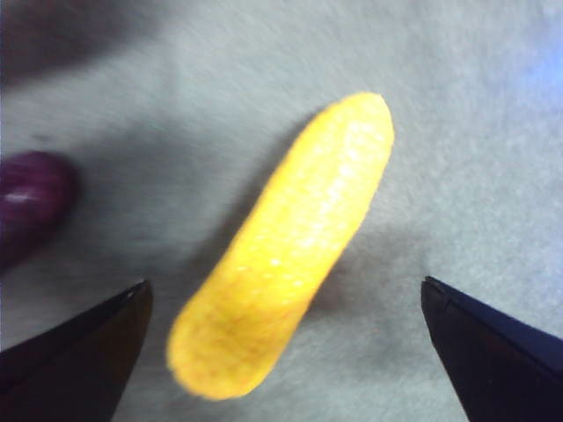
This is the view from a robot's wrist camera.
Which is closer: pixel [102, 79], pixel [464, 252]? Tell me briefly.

Pixel [464, 252] is in front.

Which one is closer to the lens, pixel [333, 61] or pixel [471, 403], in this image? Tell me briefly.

It looks like pixel [471, 403] is nearer.

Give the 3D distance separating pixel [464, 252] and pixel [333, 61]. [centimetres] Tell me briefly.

Just about 10.2 centimetres.

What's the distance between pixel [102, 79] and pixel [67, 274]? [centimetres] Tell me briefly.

The distance is about 10.3 centimetres.

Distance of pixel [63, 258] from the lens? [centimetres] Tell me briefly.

The depth is 21.1 centimetres.

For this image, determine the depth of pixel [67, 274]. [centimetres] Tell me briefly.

That's 21.1 centimetres.

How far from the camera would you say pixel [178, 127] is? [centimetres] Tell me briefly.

It's about 19.6 centimetres away.

